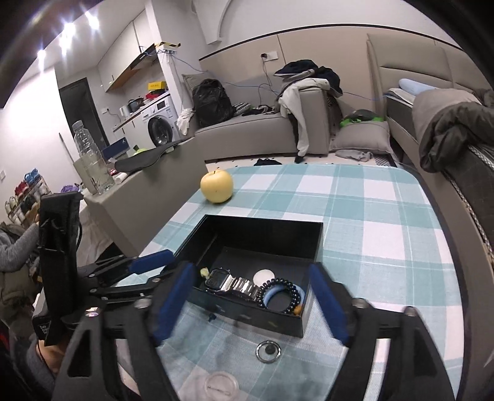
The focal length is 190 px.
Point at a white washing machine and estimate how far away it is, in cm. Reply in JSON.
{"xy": [160, 117], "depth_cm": 176.7}
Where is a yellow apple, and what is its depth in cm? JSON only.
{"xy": [216, 184], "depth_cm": 39.9}
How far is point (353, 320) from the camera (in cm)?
6.1
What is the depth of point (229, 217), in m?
0.26
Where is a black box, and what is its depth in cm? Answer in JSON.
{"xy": [244, 245], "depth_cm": 29.4}
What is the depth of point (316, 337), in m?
0.17
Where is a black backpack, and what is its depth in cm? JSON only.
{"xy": [213, 107], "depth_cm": 144.1}
